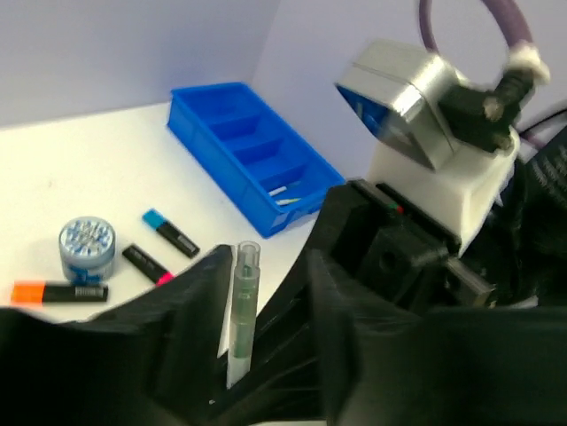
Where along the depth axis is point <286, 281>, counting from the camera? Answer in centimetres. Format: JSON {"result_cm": 16.4}
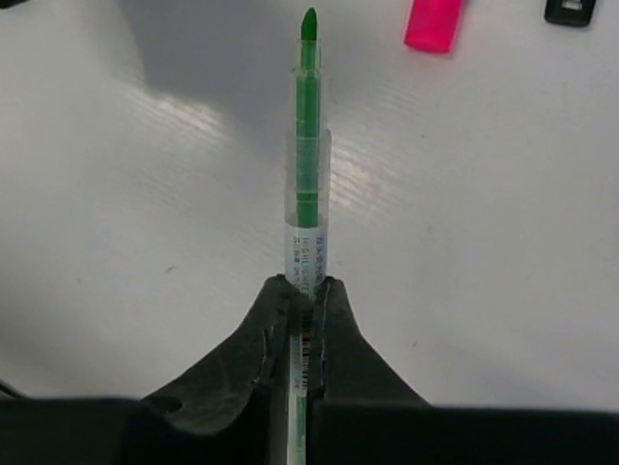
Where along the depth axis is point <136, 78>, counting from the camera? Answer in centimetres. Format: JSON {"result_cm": 36.4}
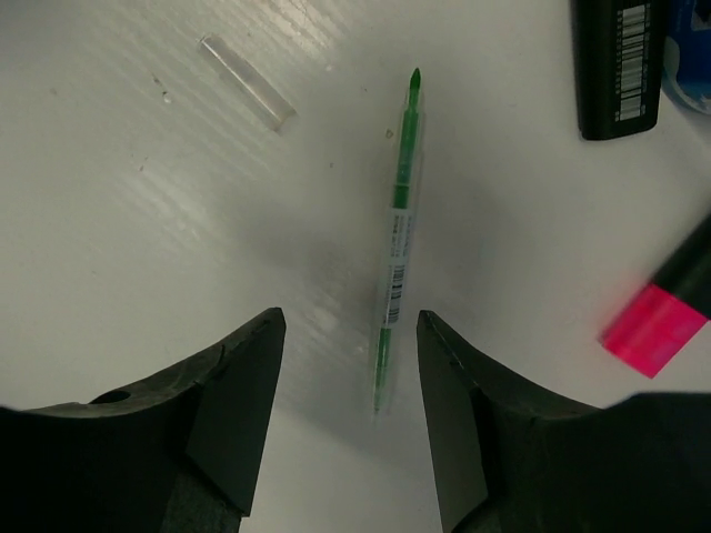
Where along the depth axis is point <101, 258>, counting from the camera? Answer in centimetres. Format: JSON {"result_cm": 16.2}
